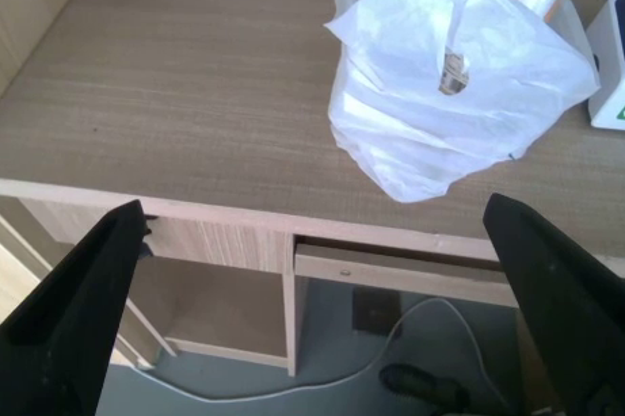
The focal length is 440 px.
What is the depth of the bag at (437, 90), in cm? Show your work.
Physical size ~ 18.7 cm
Opposite edges: (332, 90), (594, 90)
Size in the image = 594 - 332 = 262 px
Depth = focal length * physical size / size in the image = 440 * 18.7 / 262 = 31.4 cm
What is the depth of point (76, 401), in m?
0.088
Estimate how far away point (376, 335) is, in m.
1.031
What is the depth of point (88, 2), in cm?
54.3
